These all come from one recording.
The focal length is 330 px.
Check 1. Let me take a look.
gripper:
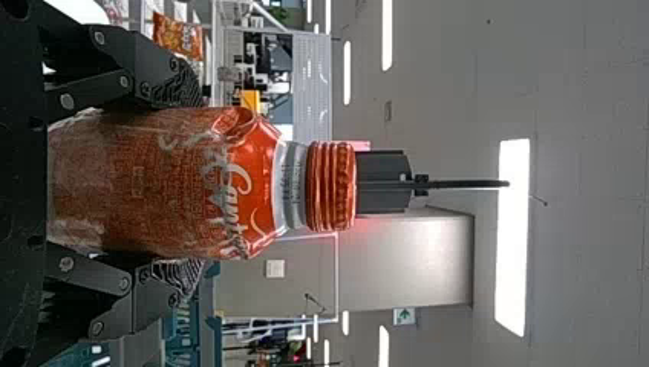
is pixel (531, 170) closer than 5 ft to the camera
No
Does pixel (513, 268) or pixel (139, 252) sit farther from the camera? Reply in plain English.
Pixel (513, 268) is more distant.
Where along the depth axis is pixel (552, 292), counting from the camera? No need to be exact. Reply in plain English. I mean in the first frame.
It's about 6 ft away.
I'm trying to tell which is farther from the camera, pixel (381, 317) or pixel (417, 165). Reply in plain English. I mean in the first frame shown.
Pixel (381, 317) is more distant.
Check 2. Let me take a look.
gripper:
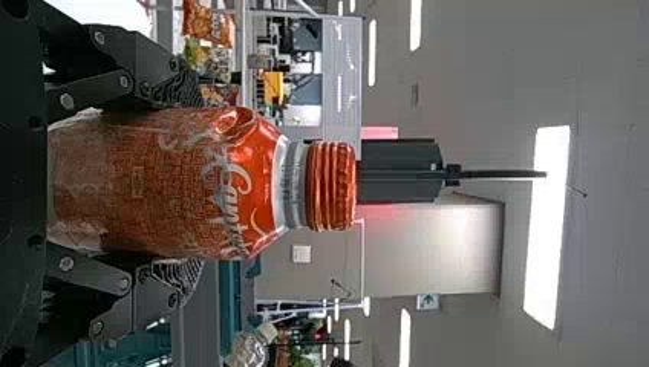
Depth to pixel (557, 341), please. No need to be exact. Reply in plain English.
Estimated at 7 ft.
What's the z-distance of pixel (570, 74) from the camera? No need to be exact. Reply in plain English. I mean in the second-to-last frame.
It's roughly 6 ft from the lens.
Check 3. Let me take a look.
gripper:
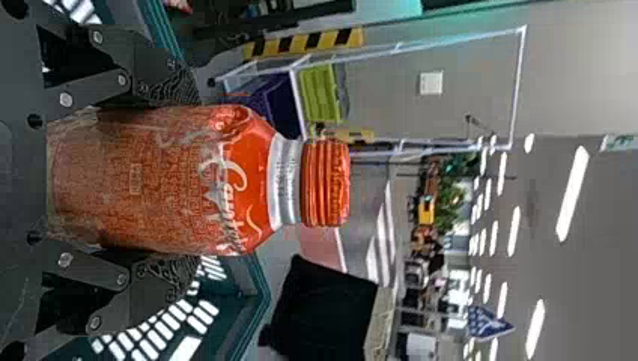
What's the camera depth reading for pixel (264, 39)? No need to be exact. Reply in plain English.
I'd estimate 7 ft.
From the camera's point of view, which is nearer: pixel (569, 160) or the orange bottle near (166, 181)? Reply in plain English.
The orange bottle near (166, 181), by the look of it.
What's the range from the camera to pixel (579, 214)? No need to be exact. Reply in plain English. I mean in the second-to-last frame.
Maybe 6 ft.
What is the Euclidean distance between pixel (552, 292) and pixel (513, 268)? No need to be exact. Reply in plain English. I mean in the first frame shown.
Around 1 ft, point to point.
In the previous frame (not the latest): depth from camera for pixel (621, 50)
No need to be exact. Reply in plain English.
5 ft from the camera.
